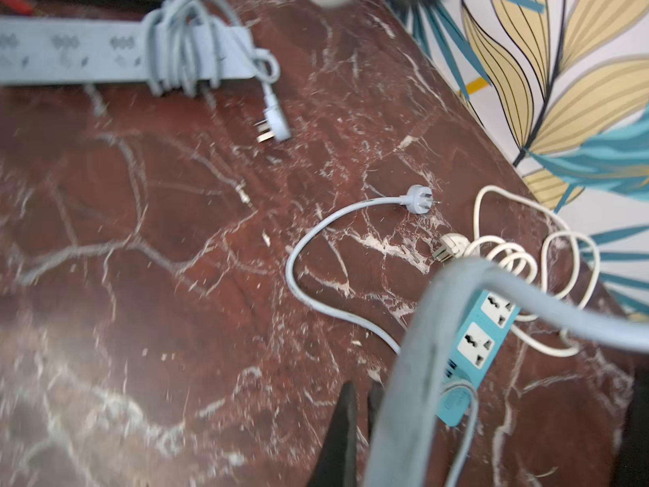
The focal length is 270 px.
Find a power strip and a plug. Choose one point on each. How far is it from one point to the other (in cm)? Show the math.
Power strip: pixel (484, 330), depth ~ 30.0 cm
Plug: pixel (416, 200), depth ~ 36.2 cm
Difference in the image plane ~ 15.5 cm
Depth difference = 36.2 - 30.0 = 6.2 cm
Total distance = sqrt(difference in the image plane**2 + depth difference**2) = sqrt(15.5**2 + 6.2**2) = 16.7 cm
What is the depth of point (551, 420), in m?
0.353
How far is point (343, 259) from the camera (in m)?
0.320
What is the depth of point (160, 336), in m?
0.241
